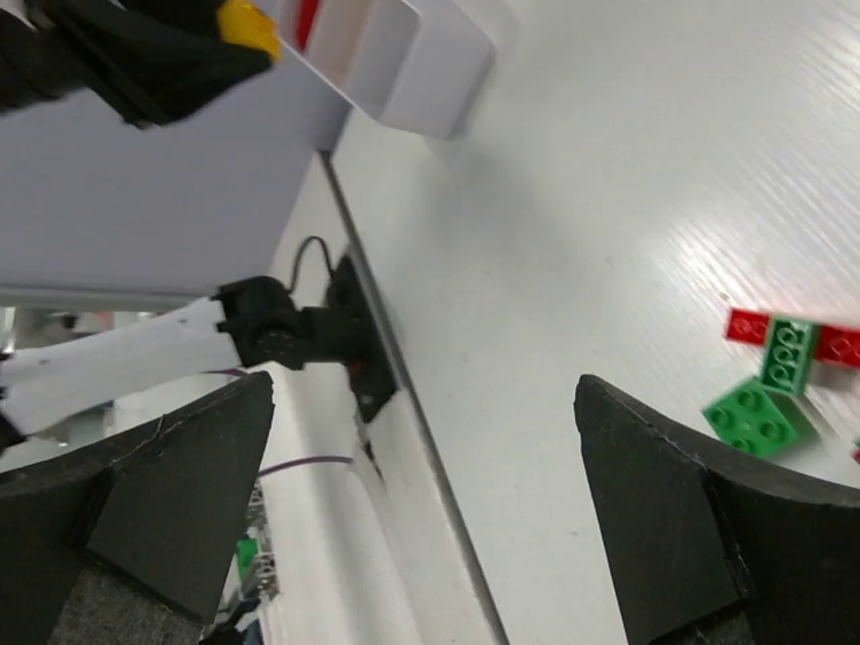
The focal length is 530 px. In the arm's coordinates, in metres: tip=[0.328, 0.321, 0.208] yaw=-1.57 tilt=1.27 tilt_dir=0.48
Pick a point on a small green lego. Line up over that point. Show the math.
Small green lego: at (759, 422)
Where the gripper would land: (741, 388)
Error right in the picture: about 0.007 m
Error up in the picture: about -0.015 m
Picture right, in the arm's axes = (cos(yaw), sin(yaw)) = (cos(-1.57), sin(-1.57)) = (0.001, -1.000)
Picture up, in the arm's axes = (-sin(yaw), cos(yaw)) = (1.000, 0.001)
Move = error right * picture right + error up * picture up = 0.007 * (0.001, -1.000) + (-0.015) * (1.000, 0.001) = (-0.015, -0.007) m
Goal = tip + move = (0.328, 0.321) + (-0.015, -0.007) = (0.313, 0.314) m
Length of the move = sqrt((-0.015)^2 + (-0.007)^2) = 0.017 m
Lined up already (within 0.02 m)? 0.017 < 0.02, so yes
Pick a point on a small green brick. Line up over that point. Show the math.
Small green brick: at (793, 339)
Where the gripper would land: (741, 388)
Error right in the picture: about 0.025 m
Error up in the picture: about 0.021 m
Picture right, in the arm's axes = (cos(yaw), sin(yaw)) = (cos(-1.57), sin(-1.57)) = (0.001, -1.000)
Picture up, in the arm's axes = (-sin(yaw), cos(yaw)) = (1.000, 0.001)
Move = error right * picture right + error up * picture up = 0.025 * (0.001, -1.000) + 0.021 * (1.000, 0.001) = (0.021, -0.025) m
Goal = tip + move = (0.328, 0.321) + (0.021, -0.025) = (0.349, 0.296) m
Length of the move = sqrt(0.021^2 + (-0.025)^2) = 0.033 m
Lined up already (within 0.02 m)? 0.033 >= 0.02, so no
